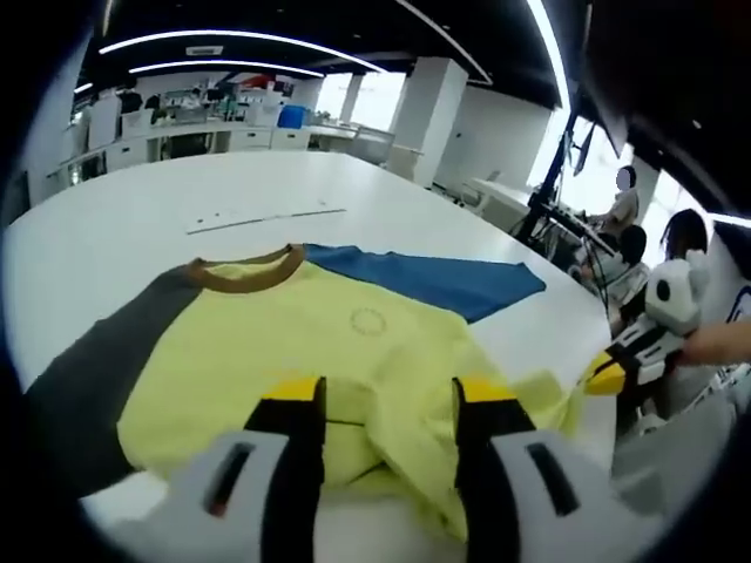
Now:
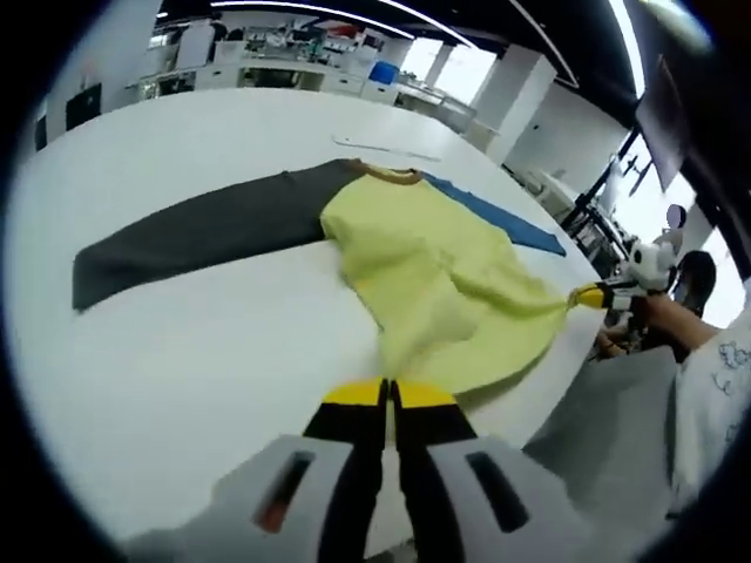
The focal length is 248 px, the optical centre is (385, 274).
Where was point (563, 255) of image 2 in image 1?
[543, 289]
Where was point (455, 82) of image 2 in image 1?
[370, 111]
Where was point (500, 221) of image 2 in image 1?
[447, 289]
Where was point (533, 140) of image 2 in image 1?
[458, 149]
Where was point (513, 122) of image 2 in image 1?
[434, 137]
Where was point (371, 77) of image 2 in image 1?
[279, 125]
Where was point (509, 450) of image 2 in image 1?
on the gripper
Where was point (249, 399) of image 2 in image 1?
out of view
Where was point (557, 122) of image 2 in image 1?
[479, 123]
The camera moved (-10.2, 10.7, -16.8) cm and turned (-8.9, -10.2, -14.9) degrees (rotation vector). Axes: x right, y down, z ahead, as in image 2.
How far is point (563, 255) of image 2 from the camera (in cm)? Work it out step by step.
Same point in image 1: (543, 289)
Lens distortion: too large to triangulate
Depth ≈ 53.5 cm
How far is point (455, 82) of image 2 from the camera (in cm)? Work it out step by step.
Same point in image 1: (370, 111)
Lens distortion: too large to triangulate
Depth ≈ 456.6 cm
